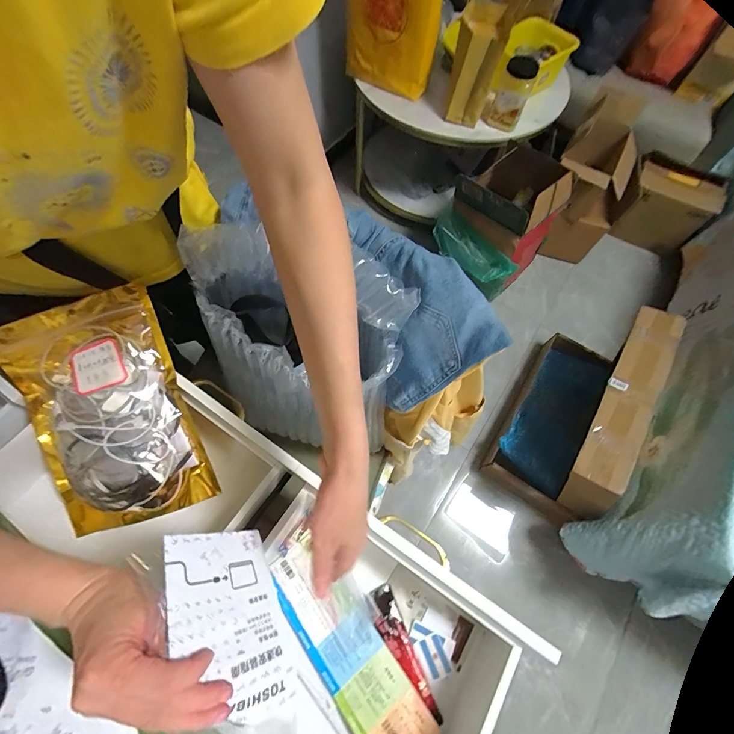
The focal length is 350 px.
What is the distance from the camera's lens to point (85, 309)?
0.43 metres

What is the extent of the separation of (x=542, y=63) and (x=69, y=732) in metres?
1.76

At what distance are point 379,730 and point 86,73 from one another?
60.7 centimetres

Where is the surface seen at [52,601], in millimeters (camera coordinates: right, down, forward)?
(-228, 171, 253)

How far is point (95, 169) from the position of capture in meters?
0.23

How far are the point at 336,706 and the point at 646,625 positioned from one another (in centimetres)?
100.9

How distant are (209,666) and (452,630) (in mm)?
297

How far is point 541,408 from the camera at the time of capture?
4.063 feet

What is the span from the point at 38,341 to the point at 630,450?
1.09 metres

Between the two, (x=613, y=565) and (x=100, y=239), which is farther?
(x=613, y=565)

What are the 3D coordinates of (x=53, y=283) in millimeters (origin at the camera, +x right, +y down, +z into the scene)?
(-387, -104, 431)

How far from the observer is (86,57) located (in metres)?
0.17

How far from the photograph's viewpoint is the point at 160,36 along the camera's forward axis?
18.1 centimetres

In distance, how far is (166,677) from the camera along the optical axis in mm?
235

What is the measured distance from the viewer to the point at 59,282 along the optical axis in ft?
1.40

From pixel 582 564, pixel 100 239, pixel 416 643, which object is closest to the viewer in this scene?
pixel 100 239

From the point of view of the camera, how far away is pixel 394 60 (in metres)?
1.17

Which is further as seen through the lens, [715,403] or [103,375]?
[715,403]

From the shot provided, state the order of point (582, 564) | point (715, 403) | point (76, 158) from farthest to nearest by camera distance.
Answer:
point (582, 564) > point (715, 403) > point (76, 158)

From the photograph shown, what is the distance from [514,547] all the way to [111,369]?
1182 millimetres

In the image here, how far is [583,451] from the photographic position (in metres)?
0.83

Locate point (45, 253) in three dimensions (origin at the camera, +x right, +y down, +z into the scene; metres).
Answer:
(-0.317, -0.112, 0.343)

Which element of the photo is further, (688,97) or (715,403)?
(688,97)
